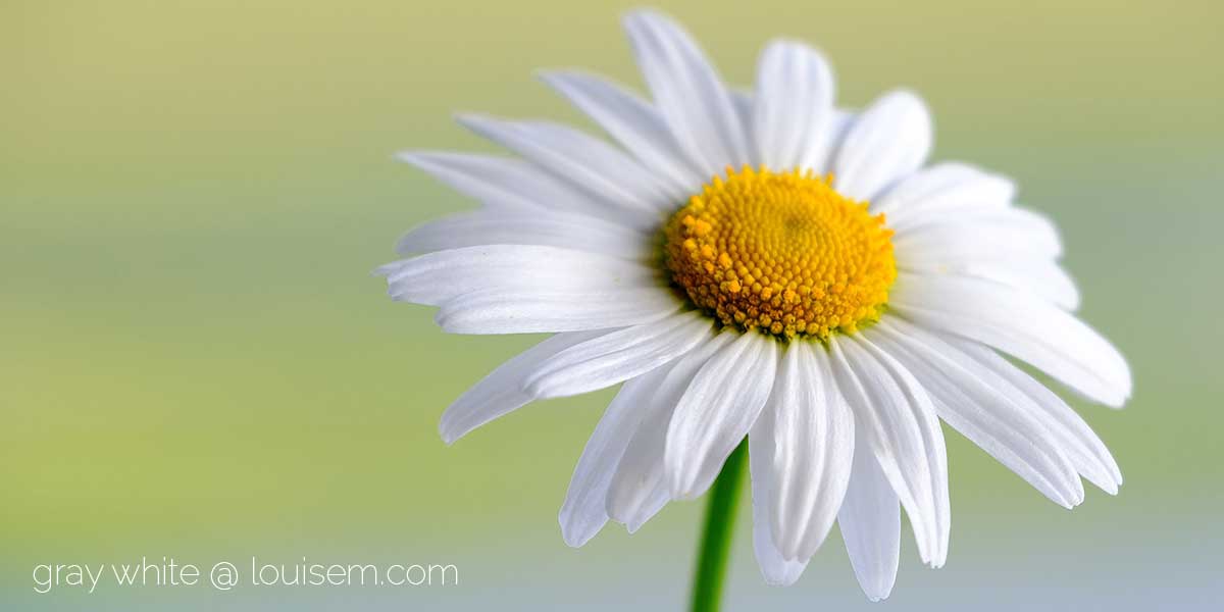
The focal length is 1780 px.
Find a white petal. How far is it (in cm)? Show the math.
Location: (510, 271)
Edge pixels: (384, 271), (653, 269)
Apparent span = sqrt((653 - 384)^2 + (271 - 269)^2) = 269 px
Actual span ≈ 1.7 cm
Distance = focal length * actual span / apparent span = 1780 * 1.7 / 269 = 11.2 cm
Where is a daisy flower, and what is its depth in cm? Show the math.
Location: (765, 305)
Edge pixels: (404, 158), (1120, 403)
Apparent span = sqrt((1120 - 404)^2 + (403 - 158)^2) = 757 px
Actual span ≈ 4.9 cm
Distance = focal length * actual span / apparent span = 1780 * 4.9 / 757 = 11.5 cm
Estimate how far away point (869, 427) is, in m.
0.11
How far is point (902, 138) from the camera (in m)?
0.14
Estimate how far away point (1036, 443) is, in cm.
10.7
